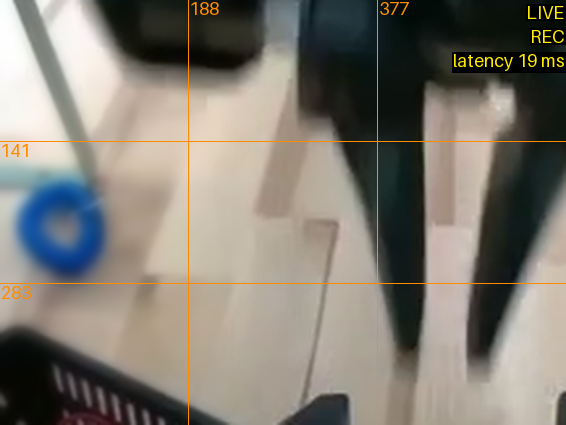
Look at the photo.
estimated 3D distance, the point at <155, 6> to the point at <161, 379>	21 cm
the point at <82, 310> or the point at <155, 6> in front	the point at <155, 6>
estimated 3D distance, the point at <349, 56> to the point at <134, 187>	28 cm
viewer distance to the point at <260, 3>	20 cm
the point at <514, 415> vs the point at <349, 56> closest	the point at <349, 56>
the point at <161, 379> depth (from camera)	36 cm
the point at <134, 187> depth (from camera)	45 cm
